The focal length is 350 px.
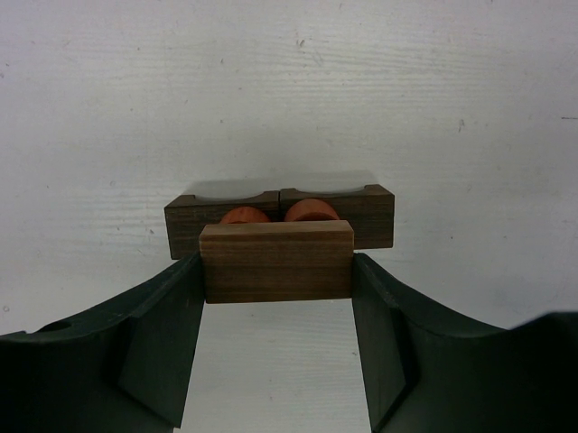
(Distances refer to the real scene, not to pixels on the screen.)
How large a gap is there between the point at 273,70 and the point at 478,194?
0.490ft

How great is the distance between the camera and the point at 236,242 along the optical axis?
13.7 centimetres

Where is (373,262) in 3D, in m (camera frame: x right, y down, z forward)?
(0.029, 0.016, 0.130)

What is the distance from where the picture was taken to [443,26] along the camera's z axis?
0.199m

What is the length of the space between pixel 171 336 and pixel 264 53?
15.6 centimetres

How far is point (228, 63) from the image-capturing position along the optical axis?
194 mm

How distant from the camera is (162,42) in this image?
0.621 ft

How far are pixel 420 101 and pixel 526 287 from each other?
15.2cm

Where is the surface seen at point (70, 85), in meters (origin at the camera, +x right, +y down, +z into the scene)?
(-0.124, -0.074, 0.193)

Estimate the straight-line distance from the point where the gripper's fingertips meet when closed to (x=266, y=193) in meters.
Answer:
0.071

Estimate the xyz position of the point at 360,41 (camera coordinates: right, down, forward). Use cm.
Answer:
(3.7, -10.1, 19.7)

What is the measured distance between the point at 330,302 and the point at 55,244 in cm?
17.9

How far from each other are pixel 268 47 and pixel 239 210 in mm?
93

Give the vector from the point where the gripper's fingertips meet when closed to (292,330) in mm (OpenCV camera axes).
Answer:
(6, 52, 92)

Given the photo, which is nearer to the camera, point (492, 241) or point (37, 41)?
point (37, 41)

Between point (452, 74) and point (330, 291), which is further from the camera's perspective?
point (452, 74)

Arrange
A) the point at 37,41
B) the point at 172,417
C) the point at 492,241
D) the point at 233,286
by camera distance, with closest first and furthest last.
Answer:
the point at 172,417, the point at 233,286, the point at 37,41, the point at 492,241

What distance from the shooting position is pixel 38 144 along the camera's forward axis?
200 millimetres

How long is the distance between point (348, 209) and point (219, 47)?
0.113 m

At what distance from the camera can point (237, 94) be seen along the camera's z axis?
19.8 centimetres

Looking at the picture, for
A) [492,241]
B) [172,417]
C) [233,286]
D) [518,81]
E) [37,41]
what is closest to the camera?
[172,417]

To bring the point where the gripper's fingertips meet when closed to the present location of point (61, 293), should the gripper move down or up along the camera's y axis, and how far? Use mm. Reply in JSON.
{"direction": "down", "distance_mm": 24}

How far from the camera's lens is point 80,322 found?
0.077 m

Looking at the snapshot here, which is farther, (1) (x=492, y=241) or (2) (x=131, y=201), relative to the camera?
(1) (x=492, y=241)

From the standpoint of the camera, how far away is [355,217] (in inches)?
7.38

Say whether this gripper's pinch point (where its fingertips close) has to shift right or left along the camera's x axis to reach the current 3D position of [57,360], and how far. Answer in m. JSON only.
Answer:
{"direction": "left", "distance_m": 0.030}

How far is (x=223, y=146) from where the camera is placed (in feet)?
0.673
